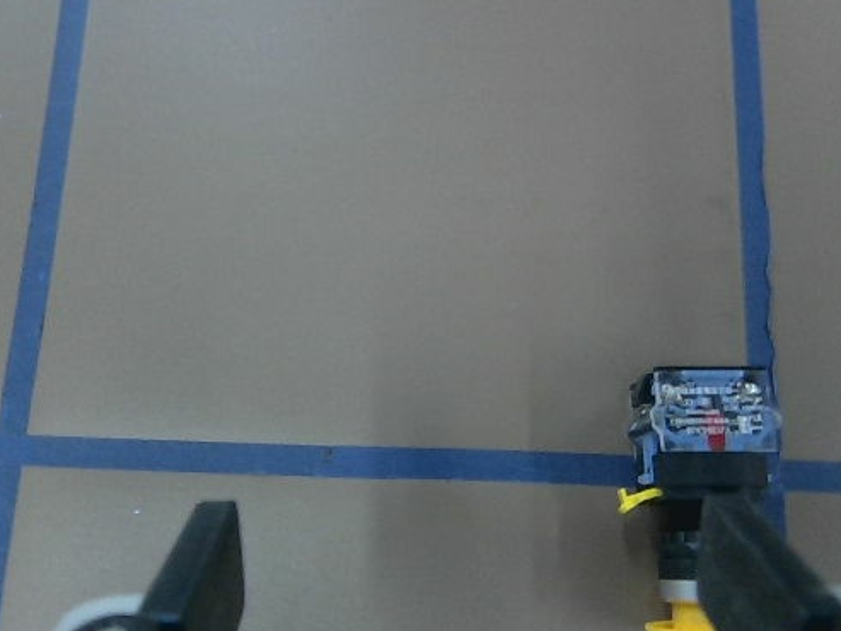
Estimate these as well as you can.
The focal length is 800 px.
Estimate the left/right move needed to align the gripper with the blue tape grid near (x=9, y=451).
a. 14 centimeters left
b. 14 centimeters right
a
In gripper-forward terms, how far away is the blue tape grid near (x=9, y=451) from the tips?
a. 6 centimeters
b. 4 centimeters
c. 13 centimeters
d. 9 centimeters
d
